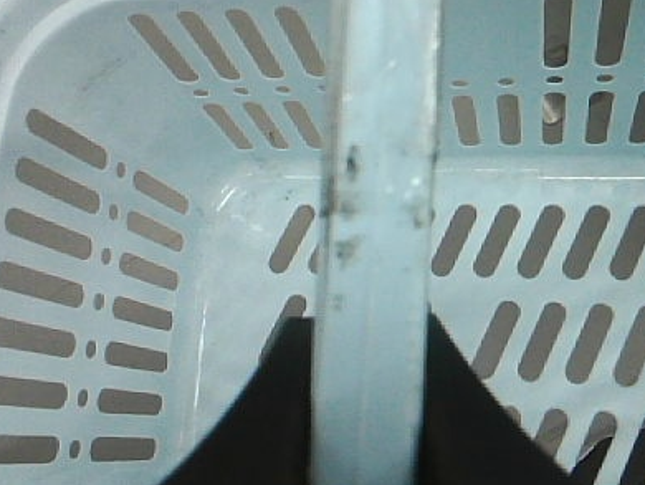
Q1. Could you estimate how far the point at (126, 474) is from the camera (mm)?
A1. about 317 millimeters

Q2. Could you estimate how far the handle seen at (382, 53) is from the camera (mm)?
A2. about 96 millimeters

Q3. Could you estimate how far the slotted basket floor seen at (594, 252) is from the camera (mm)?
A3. about 323 millimeters

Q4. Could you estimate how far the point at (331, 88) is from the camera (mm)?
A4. about 97 millimeters

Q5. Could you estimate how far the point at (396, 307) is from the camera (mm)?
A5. about 91 millimeters

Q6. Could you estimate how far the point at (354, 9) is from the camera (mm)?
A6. about 97 millimeters

